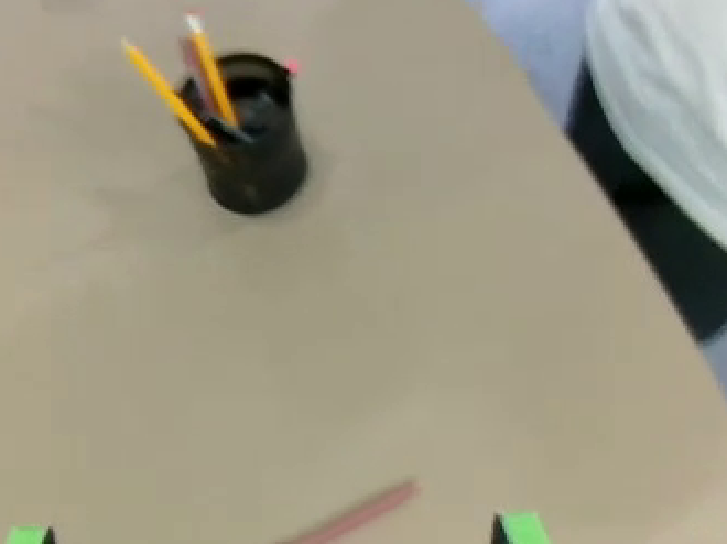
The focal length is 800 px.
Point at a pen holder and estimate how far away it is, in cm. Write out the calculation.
Location: (254, 170)
Edges: (229, 56), (260, 212)
Size in the image = √((260 - 229)² + (212 - 56)²) = 159 px
Real size ≈ 11.9 cm
Distance = focal length · real size / size in the image = 800 · 11.9 / 159 = 59.9 cm
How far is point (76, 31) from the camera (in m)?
0.72
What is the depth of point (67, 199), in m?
0.65
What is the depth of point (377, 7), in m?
0.68
